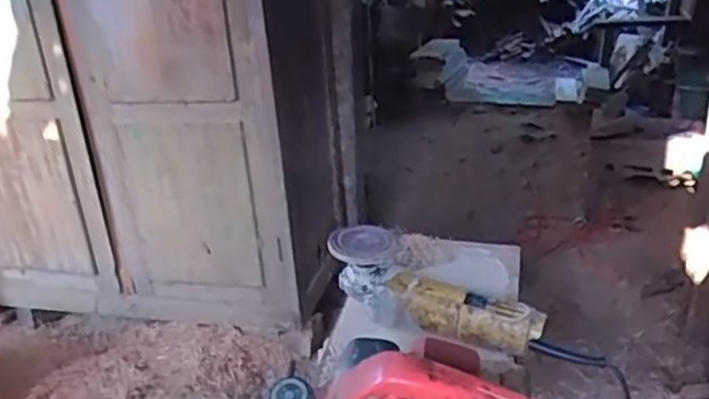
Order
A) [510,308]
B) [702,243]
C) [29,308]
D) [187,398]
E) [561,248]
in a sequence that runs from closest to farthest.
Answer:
[510,308], [187,398], [702,243], [29,308], [561,248]

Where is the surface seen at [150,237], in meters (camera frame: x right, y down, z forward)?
(-0.515, 0.097, 1.665)

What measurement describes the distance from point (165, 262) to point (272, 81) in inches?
22.65

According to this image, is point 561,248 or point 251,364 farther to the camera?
point 561,248

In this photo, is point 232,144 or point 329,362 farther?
point 232,144

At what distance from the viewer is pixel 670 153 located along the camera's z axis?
2.587 meters

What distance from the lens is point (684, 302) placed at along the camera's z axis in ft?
6.599

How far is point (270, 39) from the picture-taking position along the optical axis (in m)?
1.429

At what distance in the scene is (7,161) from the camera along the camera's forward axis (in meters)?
1.849

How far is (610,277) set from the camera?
7.382 ft

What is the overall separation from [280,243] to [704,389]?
108.9 centimetres

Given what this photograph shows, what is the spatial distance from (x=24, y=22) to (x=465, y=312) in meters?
1.486

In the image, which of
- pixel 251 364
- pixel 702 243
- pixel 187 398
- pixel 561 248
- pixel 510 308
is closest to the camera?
pixel 510 308

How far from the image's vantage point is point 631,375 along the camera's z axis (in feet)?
5.636

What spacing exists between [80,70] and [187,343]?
0.764 metres

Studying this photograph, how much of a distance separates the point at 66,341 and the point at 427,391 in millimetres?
1757

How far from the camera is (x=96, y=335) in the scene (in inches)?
75.90

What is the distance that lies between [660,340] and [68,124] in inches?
67.77

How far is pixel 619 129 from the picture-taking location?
106.81 inches

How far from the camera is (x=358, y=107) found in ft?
6.733

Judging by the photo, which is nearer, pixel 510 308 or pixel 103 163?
pixel 510 308

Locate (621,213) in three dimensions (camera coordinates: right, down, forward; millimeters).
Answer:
(1117, 60, 2750)

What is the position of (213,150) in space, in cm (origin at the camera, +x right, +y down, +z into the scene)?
(-33.3, -11.6, 155.2)
